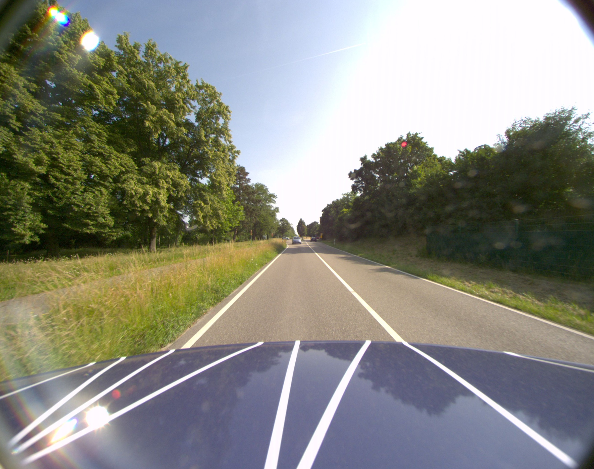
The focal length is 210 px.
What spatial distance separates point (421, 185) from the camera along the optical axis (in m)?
17.8

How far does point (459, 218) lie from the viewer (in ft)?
45.9

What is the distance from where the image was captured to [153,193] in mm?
15322

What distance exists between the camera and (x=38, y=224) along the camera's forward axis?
37.5 ft

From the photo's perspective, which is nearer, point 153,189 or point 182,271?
point 182,271

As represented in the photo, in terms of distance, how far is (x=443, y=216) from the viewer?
15.0 metres

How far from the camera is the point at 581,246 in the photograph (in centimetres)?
554

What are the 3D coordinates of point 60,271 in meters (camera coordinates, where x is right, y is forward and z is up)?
(-9.25, 8.12, -1.36)

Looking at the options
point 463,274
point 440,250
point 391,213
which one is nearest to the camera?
point 463,274

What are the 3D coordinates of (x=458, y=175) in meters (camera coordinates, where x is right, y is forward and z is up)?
(10.87, 14.17, 4.16)

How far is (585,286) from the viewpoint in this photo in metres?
5.41

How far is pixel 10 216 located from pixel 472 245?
22365 mm

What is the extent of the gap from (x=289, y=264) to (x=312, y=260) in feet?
6.85

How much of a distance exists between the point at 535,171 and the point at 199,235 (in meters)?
42.0

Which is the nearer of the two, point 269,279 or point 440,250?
point 269,279

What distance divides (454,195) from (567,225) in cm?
569

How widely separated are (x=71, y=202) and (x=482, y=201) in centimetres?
2520

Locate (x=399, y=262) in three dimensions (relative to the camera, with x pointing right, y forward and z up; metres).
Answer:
(5.98, 12.29, -1.51)

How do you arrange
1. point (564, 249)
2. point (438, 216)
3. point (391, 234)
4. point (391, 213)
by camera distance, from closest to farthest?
point (564, 249) < point (438, 216) < point (391, 213) < point (391, 234)

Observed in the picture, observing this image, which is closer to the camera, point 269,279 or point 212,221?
point 269,279

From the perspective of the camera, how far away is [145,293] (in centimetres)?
403

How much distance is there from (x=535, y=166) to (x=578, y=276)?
27.0 ft

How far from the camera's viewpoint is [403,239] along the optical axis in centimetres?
1996
